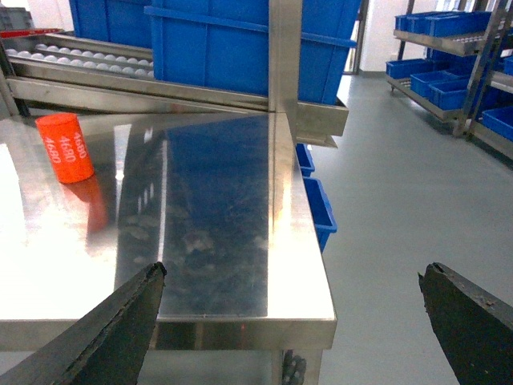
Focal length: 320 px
How far is the capacitor from the end of the gripper fingers?
=> 41.2 centimetres
